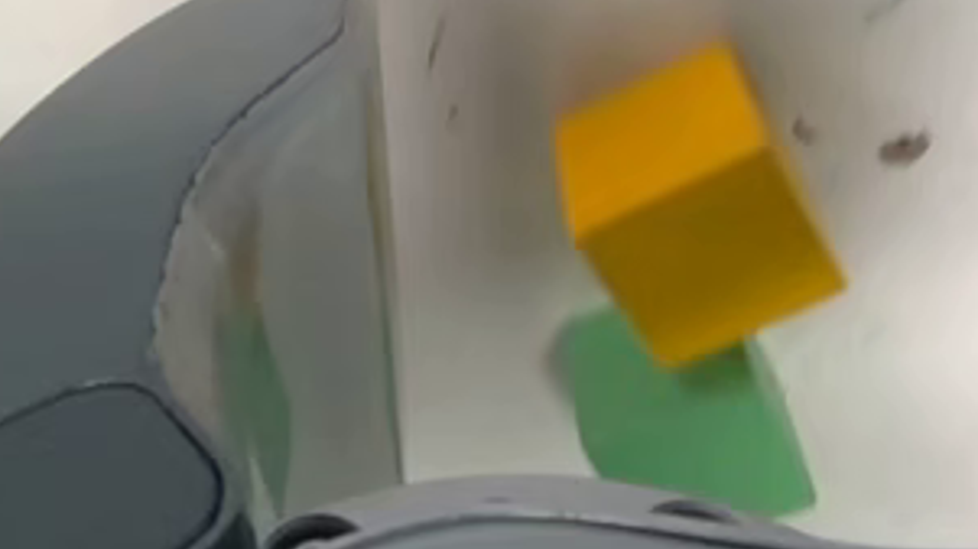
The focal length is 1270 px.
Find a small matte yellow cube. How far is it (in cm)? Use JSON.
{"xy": [680, 193], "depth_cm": 23.5}
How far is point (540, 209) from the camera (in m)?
0.28
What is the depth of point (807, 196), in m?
0.28
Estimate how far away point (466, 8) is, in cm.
25.7
